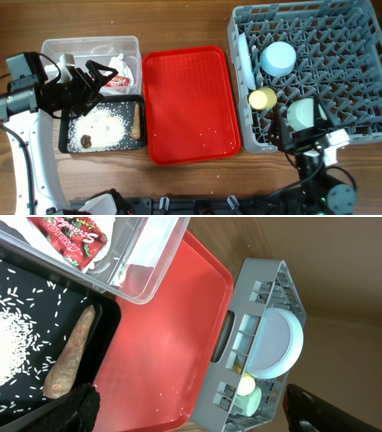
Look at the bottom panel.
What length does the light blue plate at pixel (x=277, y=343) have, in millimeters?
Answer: Around 162 millimeters long.
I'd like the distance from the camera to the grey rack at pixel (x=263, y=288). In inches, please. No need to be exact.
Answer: It's about 20 inches away.
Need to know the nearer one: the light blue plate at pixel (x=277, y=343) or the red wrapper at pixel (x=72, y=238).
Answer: The nearer one is the red wrapper.
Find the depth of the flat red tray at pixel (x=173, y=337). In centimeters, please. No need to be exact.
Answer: The depth is 41 centimeters.
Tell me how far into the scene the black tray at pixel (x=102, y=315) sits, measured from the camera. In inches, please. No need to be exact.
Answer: About 11 inches from the camera.
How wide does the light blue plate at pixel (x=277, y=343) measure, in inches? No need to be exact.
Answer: Something like 4 inches.
